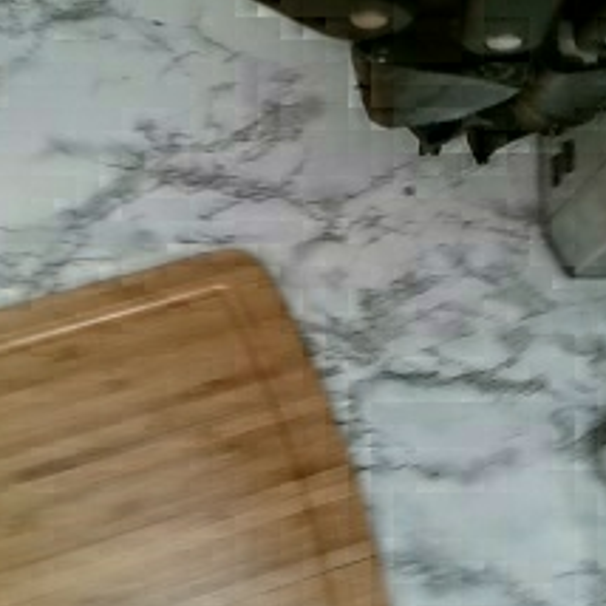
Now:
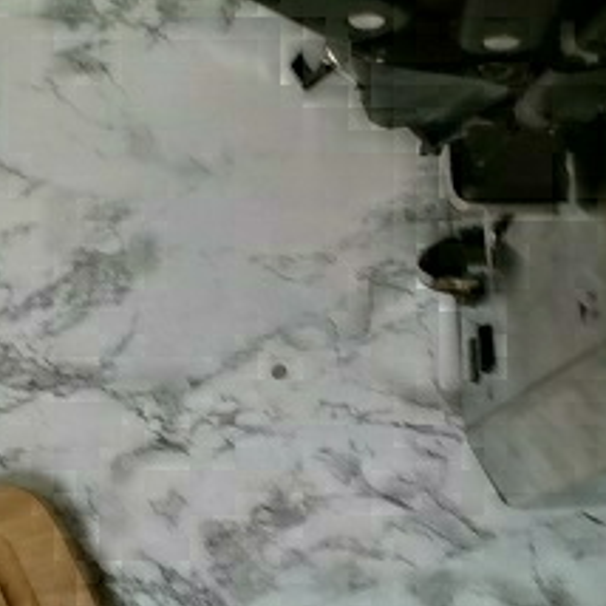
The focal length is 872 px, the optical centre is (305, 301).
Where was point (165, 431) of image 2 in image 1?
[331, 228]
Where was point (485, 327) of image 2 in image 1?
[567, 145]
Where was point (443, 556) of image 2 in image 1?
[522, 317]
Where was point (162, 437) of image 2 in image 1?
[328, 232]
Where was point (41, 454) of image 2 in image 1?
[246, 239]
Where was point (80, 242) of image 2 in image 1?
[267, 96]
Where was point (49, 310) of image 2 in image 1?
[247, 143]
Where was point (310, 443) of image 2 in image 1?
[430, 240]
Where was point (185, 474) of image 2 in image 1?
[344, 257]
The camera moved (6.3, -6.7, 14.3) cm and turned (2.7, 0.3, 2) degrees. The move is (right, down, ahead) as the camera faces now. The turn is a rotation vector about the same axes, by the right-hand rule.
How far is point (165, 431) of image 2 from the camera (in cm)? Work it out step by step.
In image 1: (331, 228)
Lens distortion: small
With the camera's turn undone = (331, 228) rotated by (-2.7, -0.3, -2) degrees = (325, 268)
Shift in y = 268 - 431 = -163 px
Pixels from centre = 268 - 301 = -33 px
Depth = (focal length * move down - pixels from centre * move ahead) / shift = (872 * (-6.7) - (-33) * 14.3) / (-163) = (-5842.4 - (-471.9)) / (-163) = -5370.5 / (-163) = 32.9 cm
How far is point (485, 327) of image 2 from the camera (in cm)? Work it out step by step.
In image 1: (567, 145)
Lens distortion: small
With the camera's turn undone = (567, 145) rotated by (-2.7, -0.3, -2) degrees = (555, 178)
Shift in y = 178 - 327 = -149 px
Pixels from centre = 178 - 301 = -123 px
Depth = (focal length * move down - pixels from centre * move ahead) / shift = (872 * (-6.7) - (-123) * 14.3) / (-149) = (-5842.4 - (-1758.9)) / (-149) = -4083.5 / (-149) = 27.4 cm
